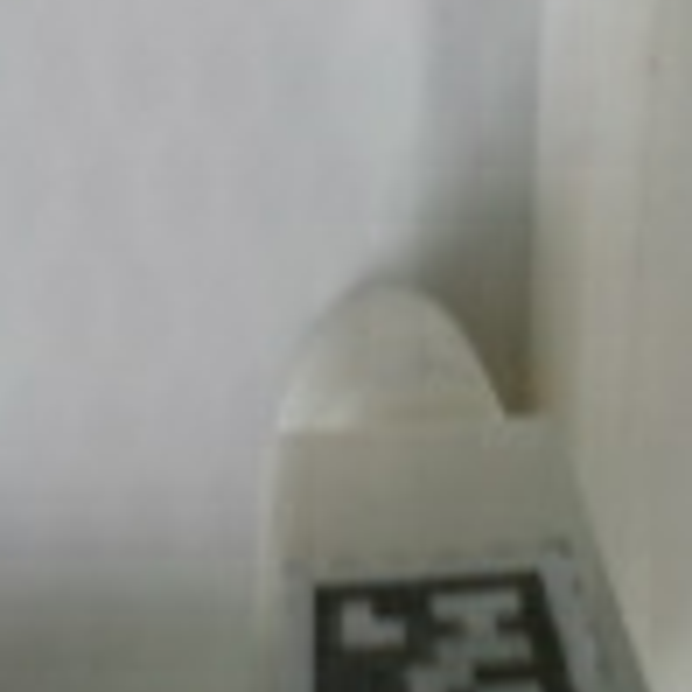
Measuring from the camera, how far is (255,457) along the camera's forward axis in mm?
153

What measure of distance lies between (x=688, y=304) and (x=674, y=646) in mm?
24

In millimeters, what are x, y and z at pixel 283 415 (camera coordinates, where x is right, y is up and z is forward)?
(-9, -5, 150)

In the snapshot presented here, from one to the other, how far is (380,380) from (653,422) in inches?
1.29

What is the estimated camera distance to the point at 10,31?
14.4 centimetres

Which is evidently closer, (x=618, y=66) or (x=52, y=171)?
(x=618, y=66)

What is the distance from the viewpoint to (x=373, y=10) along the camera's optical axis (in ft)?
0.482

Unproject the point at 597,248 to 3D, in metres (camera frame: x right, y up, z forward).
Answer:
(0.029, 0.006, 0.126)

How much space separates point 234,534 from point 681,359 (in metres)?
0.062

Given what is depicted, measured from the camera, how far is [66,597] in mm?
153

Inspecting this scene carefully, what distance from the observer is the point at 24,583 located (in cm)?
15.3

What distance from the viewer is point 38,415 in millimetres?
150

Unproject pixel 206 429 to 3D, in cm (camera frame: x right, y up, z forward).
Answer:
(-1.9, -0.7, 15.2)

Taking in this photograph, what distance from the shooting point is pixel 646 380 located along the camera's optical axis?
128 mm

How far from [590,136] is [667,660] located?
1.48 inches

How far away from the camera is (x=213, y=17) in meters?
0.145

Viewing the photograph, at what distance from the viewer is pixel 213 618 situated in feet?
0.509

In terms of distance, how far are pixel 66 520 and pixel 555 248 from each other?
0.069 m

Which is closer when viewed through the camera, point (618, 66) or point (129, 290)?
point (618, 66)
